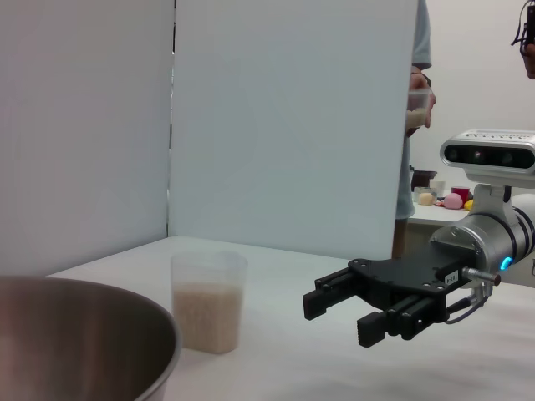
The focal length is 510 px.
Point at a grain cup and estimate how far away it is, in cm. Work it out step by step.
Pixel: (209, 302)
Edges: (208, 251), (208, 352)
Size in the image = 352 − 251 = 101 px
Real size ≈ 8.7 cm
Depth = focal length × real size ÷ size in the image = 510 × 8.7 ÷ 101 = 43.9 cm
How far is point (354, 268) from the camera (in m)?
0.379
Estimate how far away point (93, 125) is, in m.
0.701
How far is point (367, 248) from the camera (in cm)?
78.3
